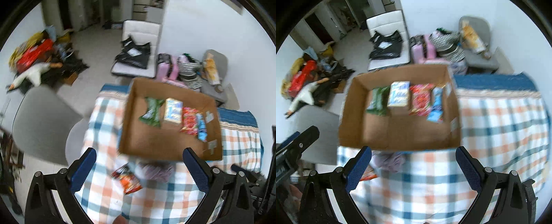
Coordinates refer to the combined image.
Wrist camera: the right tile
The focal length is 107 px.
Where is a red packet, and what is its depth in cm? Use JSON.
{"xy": [420, 100], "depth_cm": 33.3}
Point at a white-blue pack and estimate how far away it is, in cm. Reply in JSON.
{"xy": [399, 93], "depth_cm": 33.6}
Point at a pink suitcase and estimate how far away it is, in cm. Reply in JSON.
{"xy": [424, 50], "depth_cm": 85.9}
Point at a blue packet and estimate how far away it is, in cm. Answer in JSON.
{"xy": [436, 106], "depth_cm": 29.4}
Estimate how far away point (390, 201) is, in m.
0.26
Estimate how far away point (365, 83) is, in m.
0.37
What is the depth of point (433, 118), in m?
0.28
